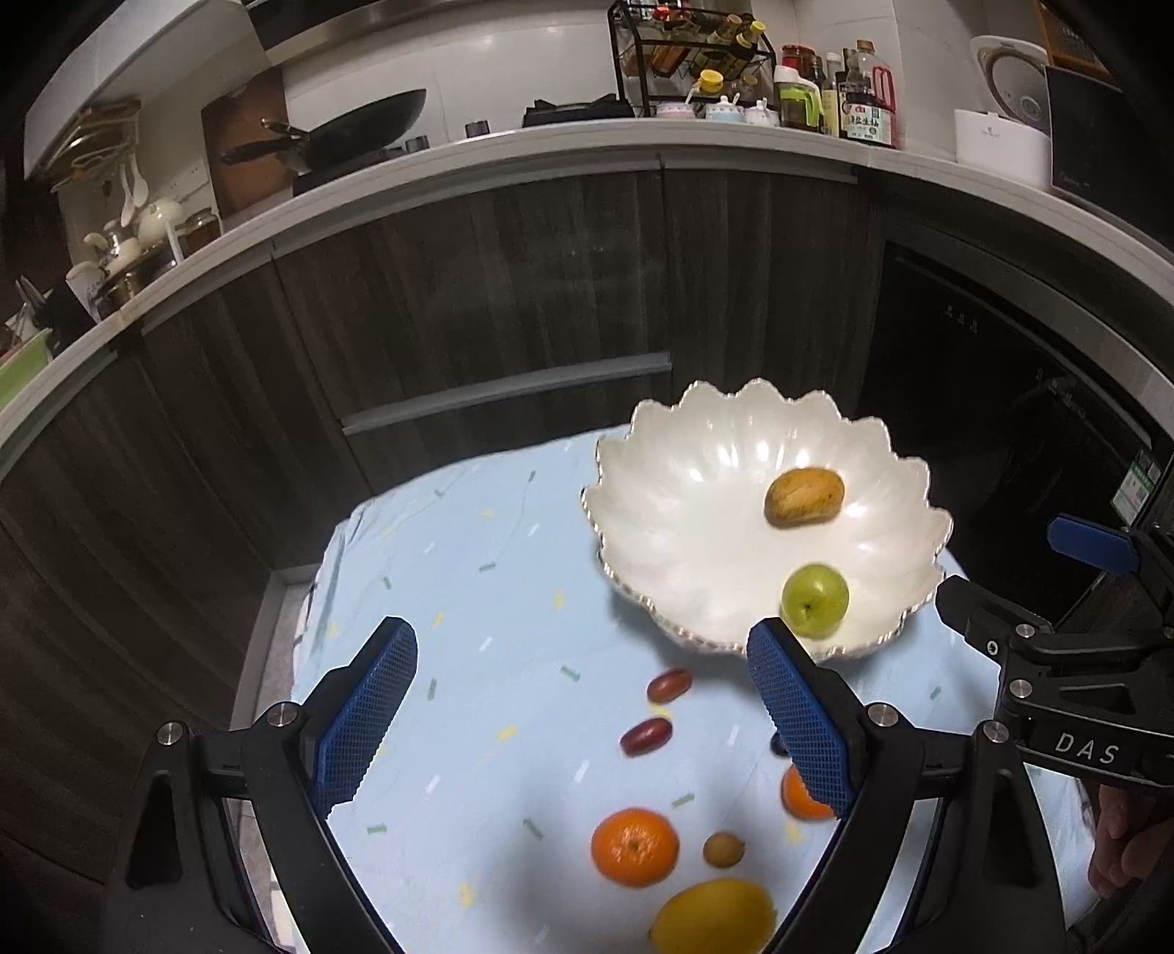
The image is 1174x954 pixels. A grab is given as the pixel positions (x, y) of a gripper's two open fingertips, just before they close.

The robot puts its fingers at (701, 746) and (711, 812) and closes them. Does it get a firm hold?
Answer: No

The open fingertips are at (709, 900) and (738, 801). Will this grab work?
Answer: Yes

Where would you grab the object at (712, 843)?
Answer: [[718, 817], [725, 883]]

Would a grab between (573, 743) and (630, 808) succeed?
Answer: No

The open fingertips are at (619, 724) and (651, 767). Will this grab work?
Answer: Yes

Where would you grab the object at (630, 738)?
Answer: [[624, 708], [673, 768]]

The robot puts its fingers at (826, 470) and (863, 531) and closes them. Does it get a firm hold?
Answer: No

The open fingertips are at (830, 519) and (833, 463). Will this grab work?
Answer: No

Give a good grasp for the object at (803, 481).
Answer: [[759, 489], [850, 520]]

